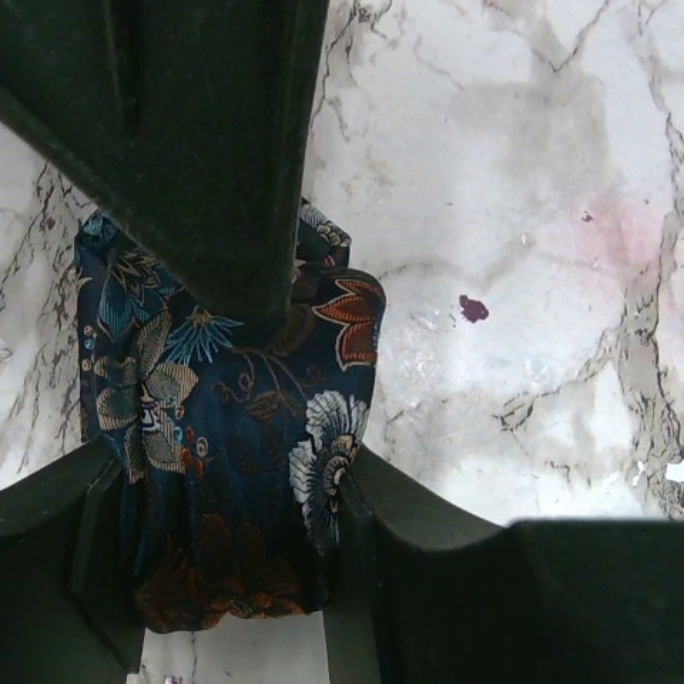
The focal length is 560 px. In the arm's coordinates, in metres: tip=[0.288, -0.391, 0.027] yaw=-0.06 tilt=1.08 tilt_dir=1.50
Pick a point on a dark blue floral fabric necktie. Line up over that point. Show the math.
Dark blue floral fabric necktie: pixel (232, 421)
Where the gripper would land: (236, 419)
Gap right in the picture ≈ 0.000 m
Gap up in the picture ≈ -0.004 m
Picture right, in the arm's axes = (cos(yaw), sin(yaw)) = (cos(-0.06), sin(-0.06)) = (0.998, -0.060)
Picture up, in the arm's axes = (-sin(yaw), cos(yaw)) = (0.060, 0.998)
Move = gap right · picture right + gap up · picture up = 0.000 · (0.998, -0.060) + (-0.004) · (0.060, 0.998) = (0.000, -0.004) m
Goal = tip + move = (0.288, -0.391) + (0.000, -0.004) = (0.288, -0.395) m
Length of the move = √(0.000² + (-0.004)²) = 0.004 m
Lined up to begin with (within 0.02 m)? 0.004 < 0.02, so yes
